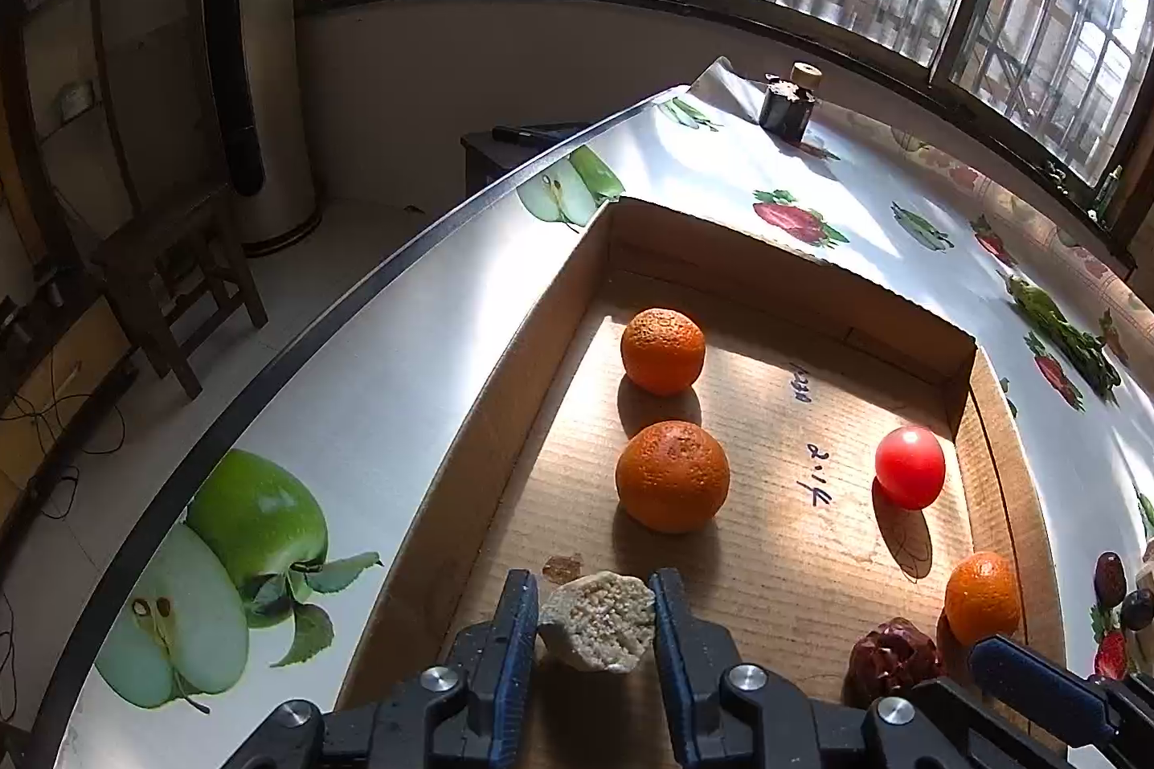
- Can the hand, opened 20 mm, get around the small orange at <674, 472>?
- No
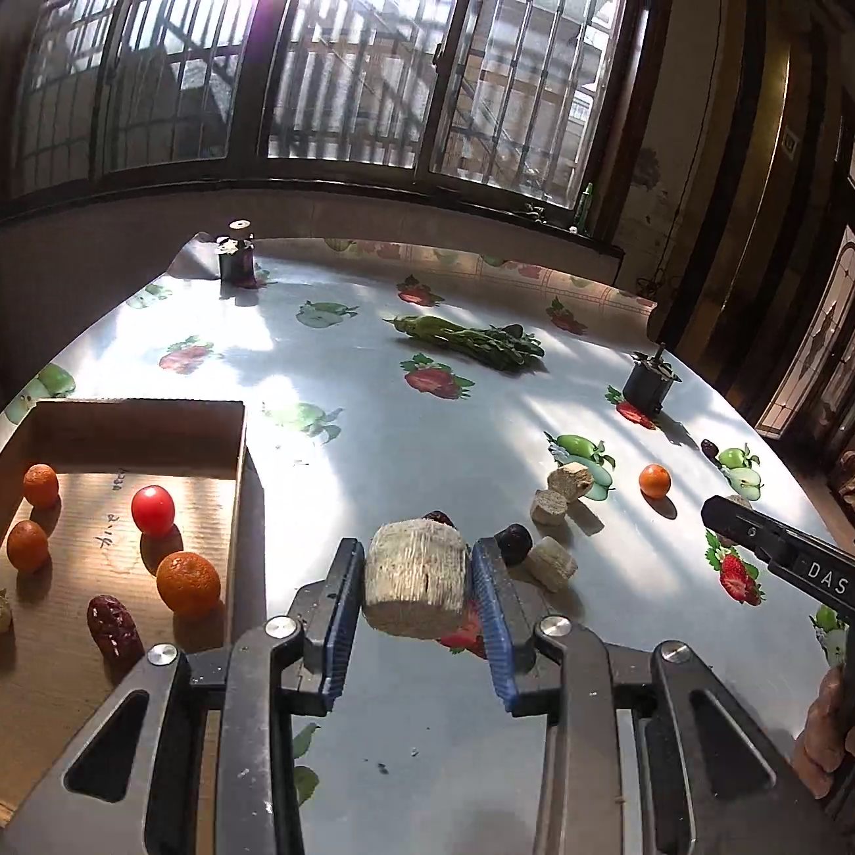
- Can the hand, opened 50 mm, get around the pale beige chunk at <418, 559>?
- Yes
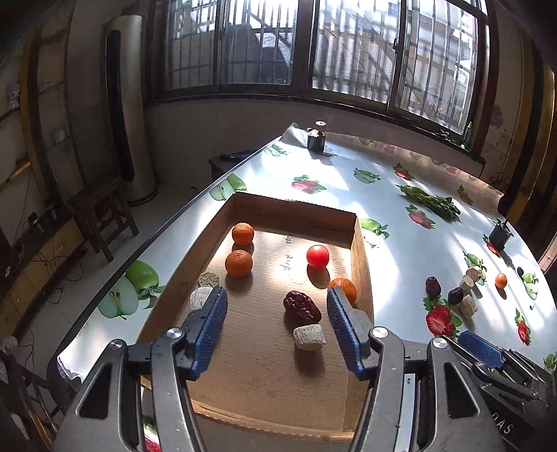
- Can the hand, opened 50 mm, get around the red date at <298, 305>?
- Yes
